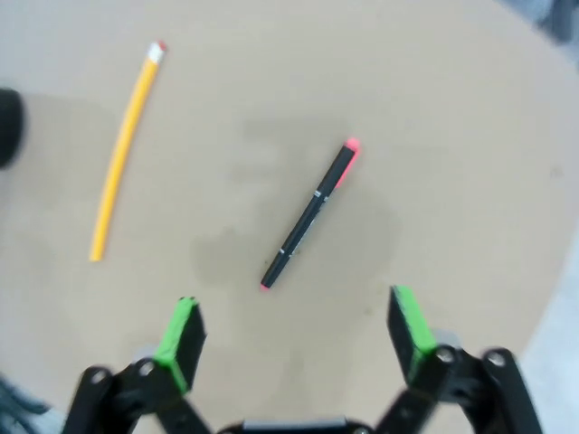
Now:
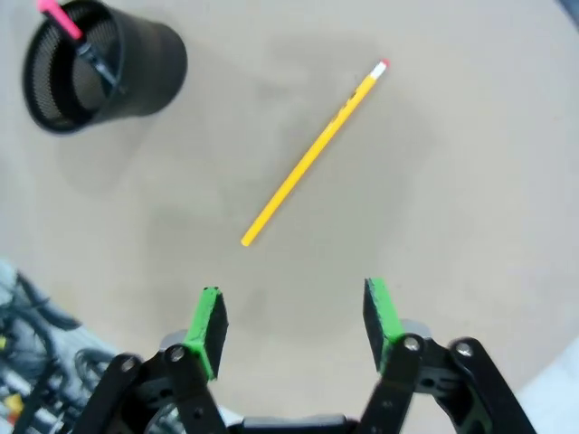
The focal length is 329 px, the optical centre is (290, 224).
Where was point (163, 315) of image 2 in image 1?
[66, 358]
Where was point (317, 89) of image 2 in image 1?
[111, 93]
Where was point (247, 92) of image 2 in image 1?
[63, 120]
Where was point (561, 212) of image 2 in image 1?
[442, 112]
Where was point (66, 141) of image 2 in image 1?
out of view
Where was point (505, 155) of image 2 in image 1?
[324, 74]
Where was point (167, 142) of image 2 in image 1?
[22, 185]
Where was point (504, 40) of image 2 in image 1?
out of view
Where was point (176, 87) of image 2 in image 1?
[16, 135]
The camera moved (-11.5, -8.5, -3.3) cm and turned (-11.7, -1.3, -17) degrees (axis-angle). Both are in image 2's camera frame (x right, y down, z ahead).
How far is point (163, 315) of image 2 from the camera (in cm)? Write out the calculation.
Match in image 1: (66, 358)
Lens distortion: too large to triangulate
Depth by eye ≈ 31.8 cm
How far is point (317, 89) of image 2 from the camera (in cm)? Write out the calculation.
Match in image 1: (111, 93)
Lens distortion: too large to triangulate
Depth by eye ≈ 22.8 cm
